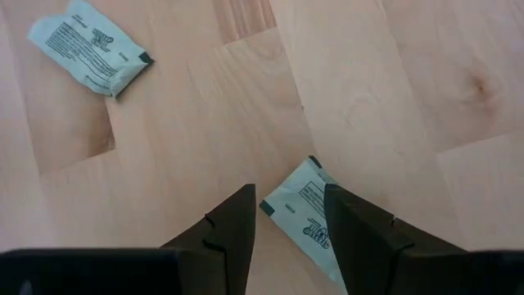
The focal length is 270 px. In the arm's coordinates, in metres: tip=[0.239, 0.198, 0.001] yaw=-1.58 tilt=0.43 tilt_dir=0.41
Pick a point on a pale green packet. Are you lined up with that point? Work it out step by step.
Pale green packet: pixel (79, 38)
Going straight down, the gripper lands at: (290, 191)
Gap right in the image: about -0.111 m
Gap up in the image: about 0.078 m
Image right, in the arm's axes = (cos(yaw), sin(yaw)) = (cos(-1.58), sin(-1.58)) = (-0.009, -1.000)
Image up, in the arm's axes = (-sin(yaw), cos(yaw)) = (1.000, -0.009)
Move = gap right * image right + gap up * image up = -0.111 * (-0.009, -1.000) + 0.078 * (1.000, -0.009) = (0.079, 0.110) m
Goal = tip + move = (0.239, 0.198) + (0.079, 0.110) = (0.318, 0.308) m
Distance to move = sqrt(0.079^2 + 0.110^2) = 0.135 m
Lined up (within 0.02 m)? 0.135 >= 0.02, so no
